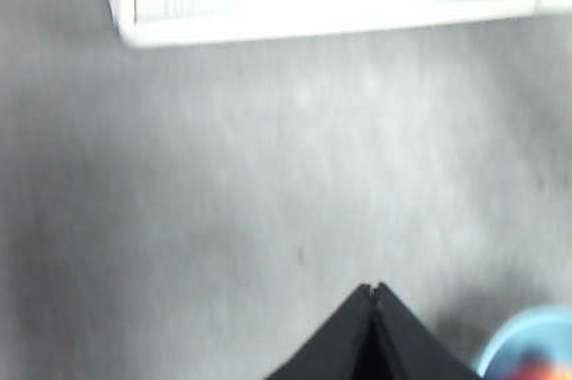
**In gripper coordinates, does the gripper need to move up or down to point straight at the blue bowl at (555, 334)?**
Down.

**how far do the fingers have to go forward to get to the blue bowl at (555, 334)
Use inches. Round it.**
About 8 in.

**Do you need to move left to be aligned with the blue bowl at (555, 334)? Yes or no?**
No.

